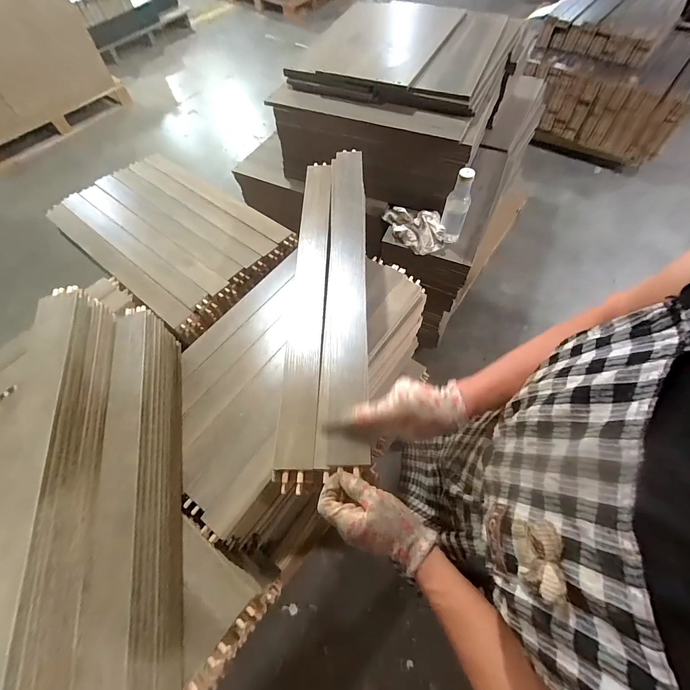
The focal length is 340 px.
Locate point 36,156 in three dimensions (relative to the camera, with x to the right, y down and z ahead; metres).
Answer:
(-1.817, -1.111, 2.021)

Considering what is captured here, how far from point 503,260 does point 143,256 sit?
1.476 m

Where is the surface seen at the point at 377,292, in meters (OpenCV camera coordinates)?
(0.078, -0.125, 0.816)

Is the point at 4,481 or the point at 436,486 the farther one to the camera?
the point at 436,486

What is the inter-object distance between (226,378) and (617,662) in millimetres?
672

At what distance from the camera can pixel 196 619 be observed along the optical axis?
20.32 inches

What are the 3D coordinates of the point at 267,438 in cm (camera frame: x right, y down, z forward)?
(-14.9, 17.9, 65.8)

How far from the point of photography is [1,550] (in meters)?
0.350

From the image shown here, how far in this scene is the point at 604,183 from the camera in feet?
5.832

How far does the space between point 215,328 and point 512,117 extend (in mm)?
1322

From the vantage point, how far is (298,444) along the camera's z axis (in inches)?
18.64

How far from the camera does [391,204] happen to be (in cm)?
106.9

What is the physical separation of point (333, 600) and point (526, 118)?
70.87 inches

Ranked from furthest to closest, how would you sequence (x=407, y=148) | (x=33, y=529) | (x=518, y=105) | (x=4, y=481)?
(x=518, y=105), (x=407, y=148), (x=4, y=481), (x=33, y=529)

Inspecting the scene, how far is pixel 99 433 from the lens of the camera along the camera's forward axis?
19.29 inches

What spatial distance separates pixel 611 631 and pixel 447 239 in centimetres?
92.6

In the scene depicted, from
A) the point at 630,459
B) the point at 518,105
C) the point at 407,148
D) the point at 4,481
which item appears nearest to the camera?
the point at 630,459

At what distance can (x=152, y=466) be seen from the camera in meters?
0.528

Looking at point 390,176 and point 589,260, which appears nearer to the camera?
point 390,176

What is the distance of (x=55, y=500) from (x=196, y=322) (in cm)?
47.6

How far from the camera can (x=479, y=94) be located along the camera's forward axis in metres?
0.871

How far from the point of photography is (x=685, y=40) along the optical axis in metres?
1.587

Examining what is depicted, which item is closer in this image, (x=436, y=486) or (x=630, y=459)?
(x=630, y=459)
